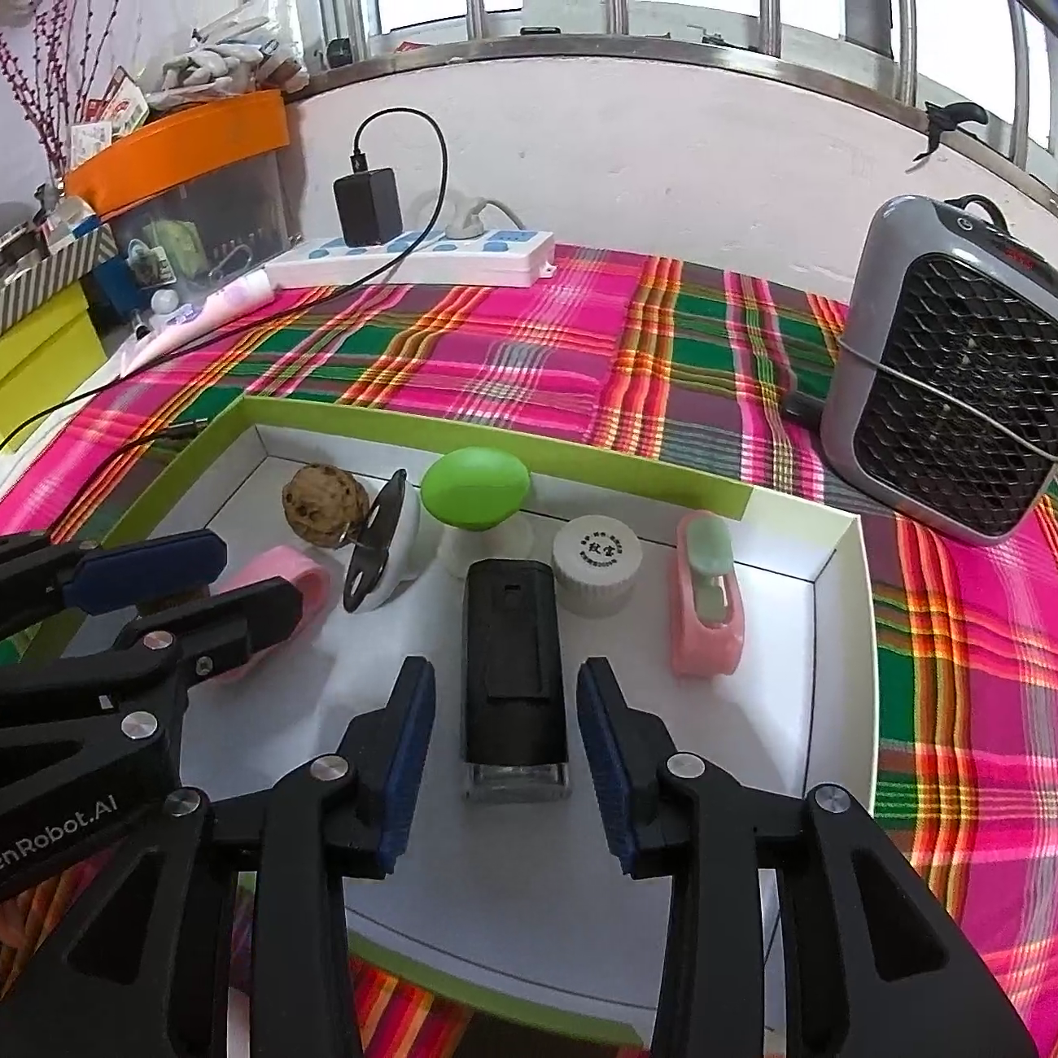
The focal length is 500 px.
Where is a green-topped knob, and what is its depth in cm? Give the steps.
Location: (474, 490)
Endpoints: (423, 478), (524, 498)
Size in the image = √((524 - 423)² + (498 - 478)²) = 103 px
Real size ≈ 3.2 cm
Depth = focal length · real size / size in the image = 500 · 3.2 / 103 = 15.5 cm
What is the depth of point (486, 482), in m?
0.15
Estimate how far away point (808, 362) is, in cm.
25.3
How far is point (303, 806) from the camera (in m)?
0.07
